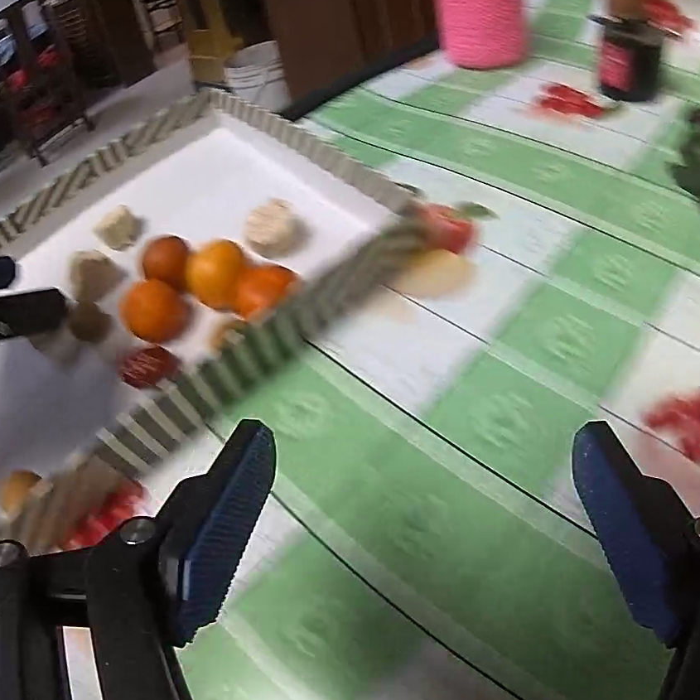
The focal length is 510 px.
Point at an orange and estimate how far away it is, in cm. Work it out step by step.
Location: (216, 267)
Edge pixels: (203, 303), (223, 240)
Apparent span = sqrt((223 - 203)^2 + (303 - 240)^2) = 66 px
True span ≈ 3.1 cm
Distance = focal length * true span / apparent span = 510 * 3.1 / 66 = 24.0 cm
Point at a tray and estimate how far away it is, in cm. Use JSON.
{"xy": [189, 170], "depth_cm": 32.8}
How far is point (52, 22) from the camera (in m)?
2.31
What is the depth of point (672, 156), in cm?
30.0
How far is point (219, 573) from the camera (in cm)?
7.4
